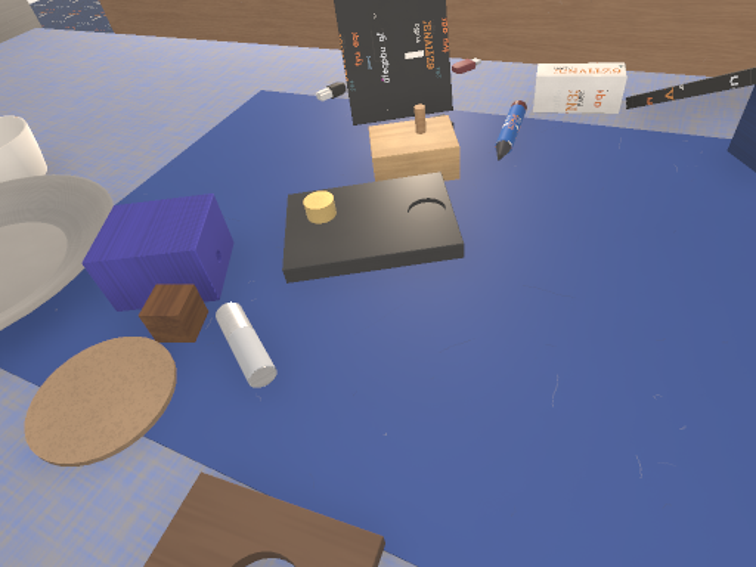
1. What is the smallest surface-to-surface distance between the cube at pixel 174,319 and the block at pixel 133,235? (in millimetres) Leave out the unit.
6
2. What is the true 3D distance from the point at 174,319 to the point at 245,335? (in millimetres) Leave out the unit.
50
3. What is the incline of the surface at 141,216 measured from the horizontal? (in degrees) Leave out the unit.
0
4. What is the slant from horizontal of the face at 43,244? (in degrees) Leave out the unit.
0
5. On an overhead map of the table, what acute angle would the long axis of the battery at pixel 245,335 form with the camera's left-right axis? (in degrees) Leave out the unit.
59
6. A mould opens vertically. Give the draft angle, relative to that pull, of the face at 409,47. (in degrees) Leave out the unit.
17
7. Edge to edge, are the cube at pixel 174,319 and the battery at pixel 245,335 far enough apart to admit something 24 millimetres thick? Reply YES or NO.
NO.
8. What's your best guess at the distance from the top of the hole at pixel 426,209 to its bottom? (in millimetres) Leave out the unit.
4
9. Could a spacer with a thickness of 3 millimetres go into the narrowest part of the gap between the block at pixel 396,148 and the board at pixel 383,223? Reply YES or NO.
YES.
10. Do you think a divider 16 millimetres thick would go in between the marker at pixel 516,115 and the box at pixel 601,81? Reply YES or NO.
NO.
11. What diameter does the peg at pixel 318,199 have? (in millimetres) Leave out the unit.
24
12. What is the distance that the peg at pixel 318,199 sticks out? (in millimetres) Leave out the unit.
14
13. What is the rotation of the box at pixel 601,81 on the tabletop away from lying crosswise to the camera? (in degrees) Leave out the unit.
15
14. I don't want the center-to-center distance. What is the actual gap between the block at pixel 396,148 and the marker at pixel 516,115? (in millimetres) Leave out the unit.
35
